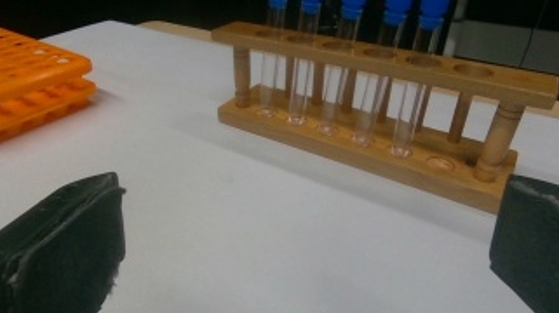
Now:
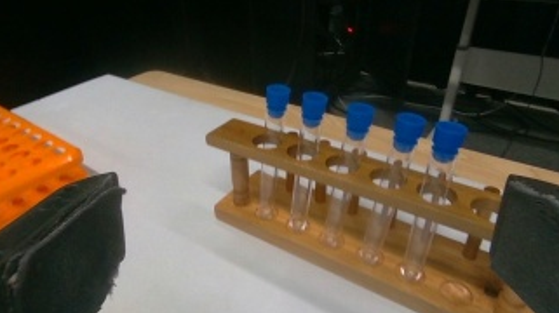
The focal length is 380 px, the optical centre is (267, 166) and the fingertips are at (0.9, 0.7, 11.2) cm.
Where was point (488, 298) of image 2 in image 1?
[468, 167]
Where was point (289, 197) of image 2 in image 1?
[287, 100]
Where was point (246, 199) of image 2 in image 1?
[247, 100]
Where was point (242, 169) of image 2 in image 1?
[245, 67]
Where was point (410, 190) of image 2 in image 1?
[400, 60]
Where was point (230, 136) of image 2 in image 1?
[234, 31]
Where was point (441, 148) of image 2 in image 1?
[426, 13]
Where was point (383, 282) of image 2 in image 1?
[375, 158]
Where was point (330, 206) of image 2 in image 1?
[324, 107]
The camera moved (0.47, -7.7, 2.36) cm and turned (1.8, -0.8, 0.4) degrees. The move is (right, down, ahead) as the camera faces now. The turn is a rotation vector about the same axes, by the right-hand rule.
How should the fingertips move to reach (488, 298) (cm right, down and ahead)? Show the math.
Same point in image 1: (468, 167)
Lens distortion: small
Without the rotation = (468, 167) rotated by (-1.8, 0.8, -0.4) degrees = (475, 178)
Shift in y = 178 - 298 = -120 px
Pixels from centre = 178 - 166 = 12 px
Depth = (focal length * move down - pixels from centre * move ahead) / shift = (380 * (-7.7) - 12 * 2.36) / (-120) = (-2926 - 28.32) / (-120) = -2954.32 / (-120) = 24.6 cm
Right of the camera ≈ 14.4 cm
Down from the camera ≈ 8.7 cm
Offset = (right, down, depth) - fingertips = (14.4, 8.7, 24.6) - (0.9, 0.7, 11.2) = (13.5, 8.0, 13.4) cm
Would the fingertips close on that exact spot? no
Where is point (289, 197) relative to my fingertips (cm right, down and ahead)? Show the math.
Same point in image 1: (287, 100)
Lens distortion: small
Without the rotation = (287, 100) rotated by (-1.8, 0.8, -0.4) degrees = (292, 112)
Shift in y = 112 - 197 = -85 px
Pixels from centre = 112 - 166 = -54 px
Depth = (focal length * move down - pixels from centre * move ahead) / shift = (380 * (-7.7) - (-54) * 2.36) / (-85) = (-2926 - (-127.44)) / (-85) = -2798.56 / (-85) = 32.9 cm
Right of the camera = (x - centre x) * depth / focal length = (289 - 267) * 32.9 / 380 = 1.9 cm
Down from the camera = (y - centre y) * depth / focal length = (197 - 166) * 32.9 / 380 = 2.7 cm
Offset = (right, down, depth) - fingertips = (1.9, 2.7, 32.9) - (0.9, 0.7, 11.2) = (1.0, 2.0, 21.7) cm
Would the fingertips close on that exact spot? no
